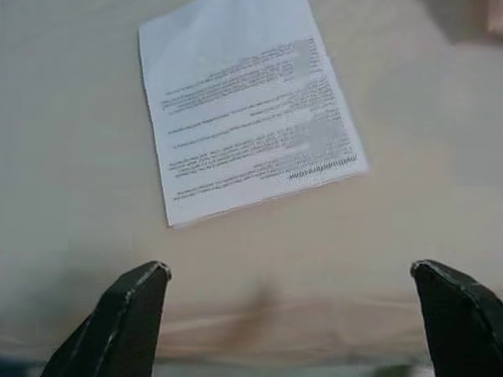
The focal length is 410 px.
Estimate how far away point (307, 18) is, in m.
0.26
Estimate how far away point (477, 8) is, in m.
0.24
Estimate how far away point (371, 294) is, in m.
0.21
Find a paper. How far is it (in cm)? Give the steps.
Location: (252, 118)
Edges: (153, 121), (333, 70)
Apparent span = √((333 - 153)² + (121 - 70)²) = 187 px
Physical span ≈ 11.0 cm
Depth = focal length × physical span / apparent span = 410 × 11.0 / 187 = 24.1 cm
